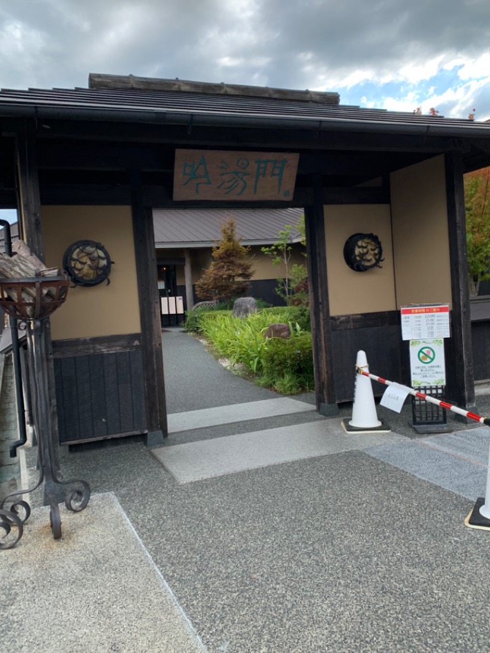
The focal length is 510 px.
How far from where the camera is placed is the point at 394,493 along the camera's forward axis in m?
3.98

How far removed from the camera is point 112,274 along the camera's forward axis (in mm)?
5372

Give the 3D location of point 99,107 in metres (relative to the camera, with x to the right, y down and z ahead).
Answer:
(-1.16, -1.76, 4.02)

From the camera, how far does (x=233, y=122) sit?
442 cm

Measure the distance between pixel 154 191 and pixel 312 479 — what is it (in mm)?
3342

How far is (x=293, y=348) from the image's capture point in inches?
342

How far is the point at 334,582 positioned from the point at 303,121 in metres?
3.72

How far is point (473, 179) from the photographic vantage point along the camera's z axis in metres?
9.34

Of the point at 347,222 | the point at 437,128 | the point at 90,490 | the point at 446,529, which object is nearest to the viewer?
the point at 446,529

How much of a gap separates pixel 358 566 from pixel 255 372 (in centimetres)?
700

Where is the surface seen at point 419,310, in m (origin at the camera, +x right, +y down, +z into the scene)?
(1.93, -0.18, 5.68)

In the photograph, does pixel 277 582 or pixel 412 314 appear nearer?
pixel 277 582

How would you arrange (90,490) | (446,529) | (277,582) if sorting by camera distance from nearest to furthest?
(277,582) → (446,529) → (90,490)

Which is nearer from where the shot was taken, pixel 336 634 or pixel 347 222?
pixel 336 634

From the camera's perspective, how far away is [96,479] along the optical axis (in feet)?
15.3

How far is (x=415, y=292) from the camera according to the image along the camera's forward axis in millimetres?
6490

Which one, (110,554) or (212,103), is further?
(212,103)

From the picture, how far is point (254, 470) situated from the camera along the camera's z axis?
4640mm

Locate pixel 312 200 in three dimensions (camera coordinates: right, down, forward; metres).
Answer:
(0.83, -1.55, 6.20)

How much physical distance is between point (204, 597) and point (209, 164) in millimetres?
3993

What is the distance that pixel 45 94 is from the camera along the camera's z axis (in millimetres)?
4841

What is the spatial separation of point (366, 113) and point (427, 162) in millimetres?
959

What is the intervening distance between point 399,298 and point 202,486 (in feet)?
12.5
